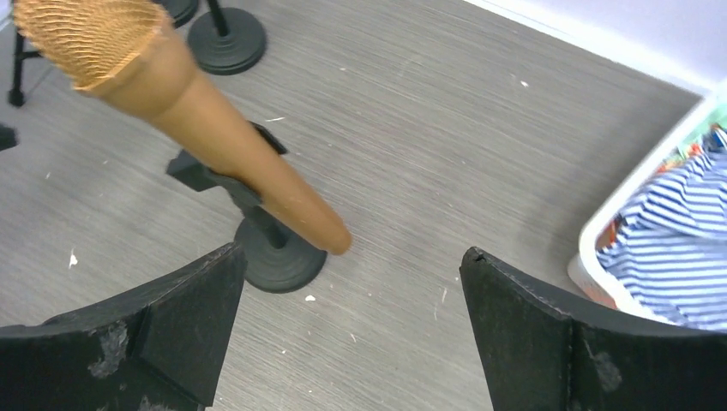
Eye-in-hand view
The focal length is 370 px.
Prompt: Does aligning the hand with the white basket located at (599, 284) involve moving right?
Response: yes

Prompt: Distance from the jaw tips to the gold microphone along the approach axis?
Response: 2.3 inches

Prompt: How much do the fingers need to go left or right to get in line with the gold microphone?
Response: 3.6 inches left

